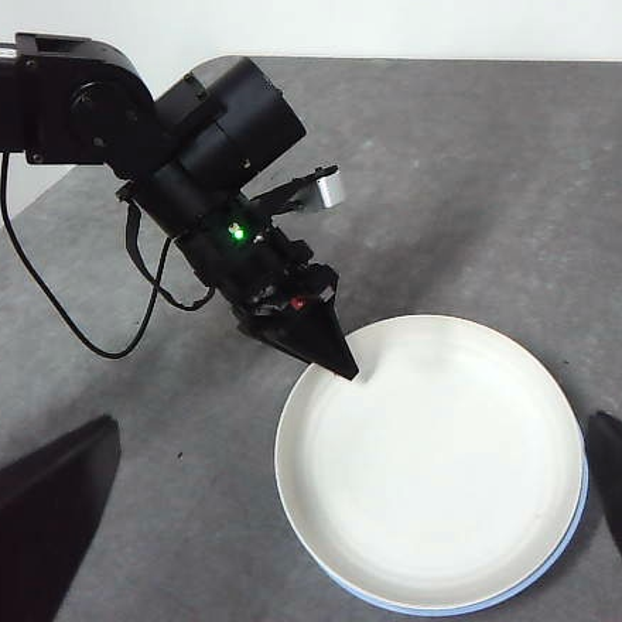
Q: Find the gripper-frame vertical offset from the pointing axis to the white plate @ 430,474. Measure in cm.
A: It's 21.6 cm down.
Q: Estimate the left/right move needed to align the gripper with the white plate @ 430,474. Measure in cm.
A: Estimate: 5.4 cm right.
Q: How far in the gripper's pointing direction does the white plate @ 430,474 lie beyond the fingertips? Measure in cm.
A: Approximately 26.2 cm.
